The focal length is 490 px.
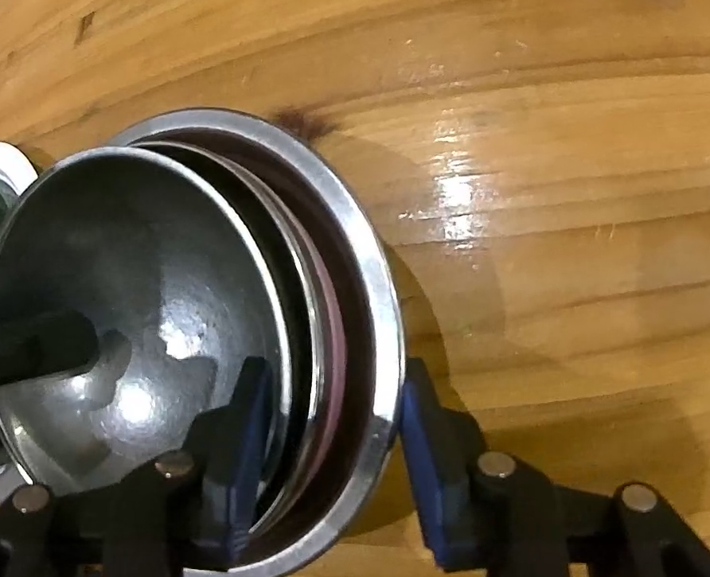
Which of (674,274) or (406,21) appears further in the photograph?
(406,21)

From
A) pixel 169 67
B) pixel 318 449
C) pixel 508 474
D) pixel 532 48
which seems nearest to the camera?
pixel 508 474

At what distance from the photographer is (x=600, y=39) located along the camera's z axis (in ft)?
0.49

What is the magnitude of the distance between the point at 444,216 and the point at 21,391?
0.518 ft

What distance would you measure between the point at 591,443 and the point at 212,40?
0.766 ft

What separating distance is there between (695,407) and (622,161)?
3.46 inches

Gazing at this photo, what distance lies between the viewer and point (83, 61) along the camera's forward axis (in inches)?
9.33

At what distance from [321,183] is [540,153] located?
8.2 cm

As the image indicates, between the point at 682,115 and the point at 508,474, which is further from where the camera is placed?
the point at 682,115

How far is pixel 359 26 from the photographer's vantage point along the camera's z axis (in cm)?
18.1

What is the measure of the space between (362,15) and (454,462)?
17.6 centimetres

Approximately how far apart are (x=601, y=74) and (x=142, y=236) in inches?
6.57

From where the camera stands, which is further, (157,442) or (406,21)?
(406,21)

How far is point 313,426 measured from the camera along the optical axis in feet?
0.37

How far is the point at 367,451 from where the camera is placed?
11.9 cm

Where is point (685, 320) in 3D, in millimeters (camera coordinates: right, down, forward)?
(110, 13, 136)

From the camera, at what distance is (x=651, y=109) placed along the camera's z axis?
5.63 inches

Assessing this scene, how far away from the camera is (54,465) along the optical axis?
0.13m

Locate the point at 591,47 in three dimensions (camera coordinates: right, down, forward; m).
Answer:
(0.090, -0.088, 0.151)

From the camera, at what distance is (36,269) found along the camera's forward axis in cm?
13.5

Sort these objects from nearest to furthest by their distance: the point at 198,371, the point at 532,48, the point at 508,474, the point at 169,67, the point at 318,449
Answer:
1. the point at 508,474
2. the point at 318,449
3. the point at 198,371
4. the point at 532,48
5. the point at 169,67

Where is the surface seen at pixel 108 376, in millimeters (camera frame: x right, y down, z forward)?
(-78, 30, 141)

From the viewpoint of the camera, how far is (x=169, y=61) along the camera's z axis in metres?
0.21
